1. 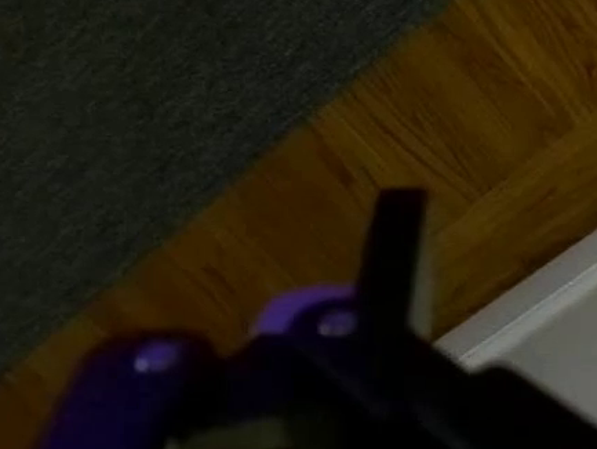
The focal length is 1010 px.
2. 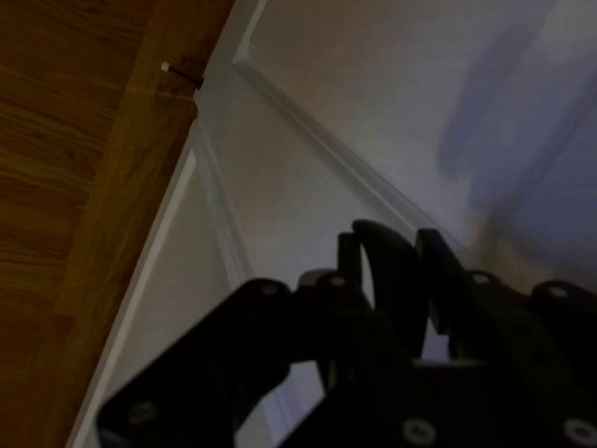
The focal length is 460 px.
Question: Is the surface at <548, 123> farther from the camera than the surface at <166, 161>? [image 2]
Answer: no

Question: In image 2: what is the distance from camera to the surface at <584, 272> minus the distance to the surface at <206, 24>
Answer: approx. -0.70 metres

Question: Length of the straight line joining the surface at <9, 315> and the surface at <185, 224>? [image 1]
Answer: approx. 0.35 metres

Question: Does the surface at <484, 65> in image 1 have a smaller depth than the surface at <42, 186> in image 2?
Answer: no

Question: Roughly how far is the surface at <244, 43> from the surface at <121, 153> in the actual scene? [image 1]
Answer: approx. 0.26 metres

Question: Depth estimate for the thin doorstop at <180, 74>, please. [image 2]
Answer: approx. 0.91 metres

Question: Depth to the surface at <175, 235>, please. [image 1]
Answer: approx. 1.58 metres

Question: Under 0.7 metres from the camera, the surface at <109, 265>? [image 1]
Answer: no

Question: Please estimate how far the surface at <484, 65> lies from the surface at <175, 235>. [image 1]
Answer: approx. 0.54 metres

